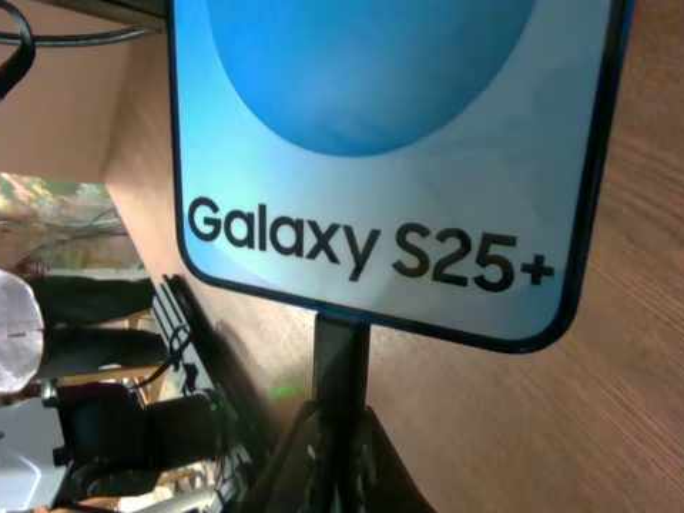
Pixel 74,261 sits 2722 mm from the camera.
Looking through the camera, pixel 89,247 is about 2762 mm away.
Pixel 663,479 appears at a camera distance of 206 mm.
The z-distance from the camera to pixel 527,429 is 251 mm.
